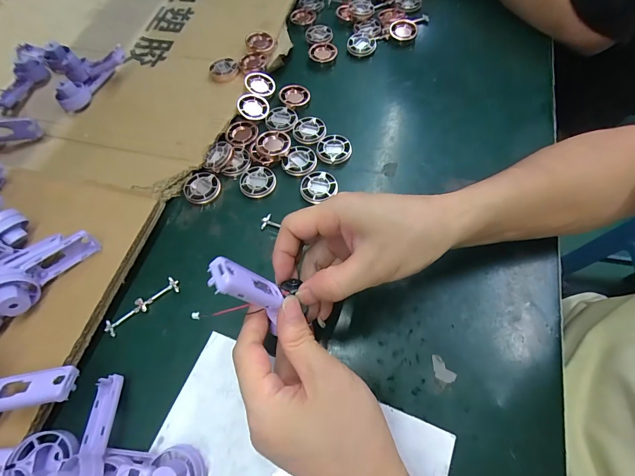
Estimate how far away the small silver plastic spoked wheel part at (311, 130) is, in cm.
39.3
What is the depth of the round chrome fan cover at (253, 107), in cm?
40.9
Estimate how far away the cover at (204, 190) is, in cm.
36.8
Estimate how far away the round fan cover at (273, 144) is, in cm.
37.7
